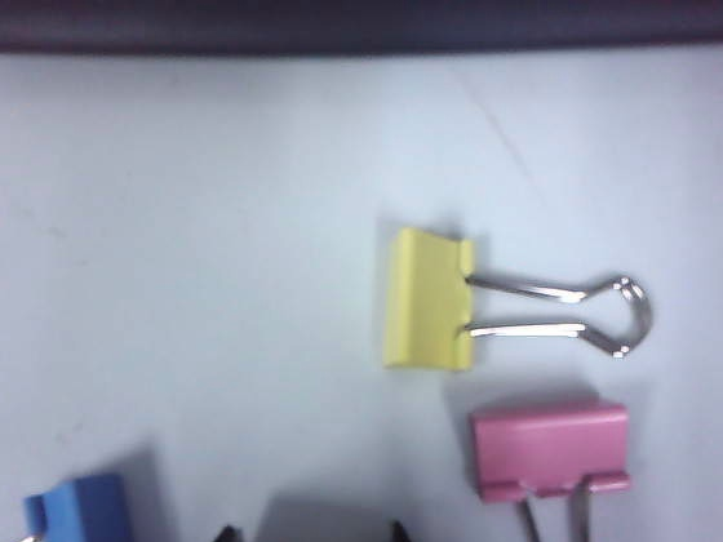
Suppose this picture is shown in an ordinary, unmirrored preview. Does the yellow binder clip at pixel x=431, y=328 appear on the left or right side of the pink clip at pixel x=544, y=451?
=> Left.
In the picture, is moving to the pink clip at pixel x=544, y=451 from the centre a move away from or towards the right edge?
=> Towards.
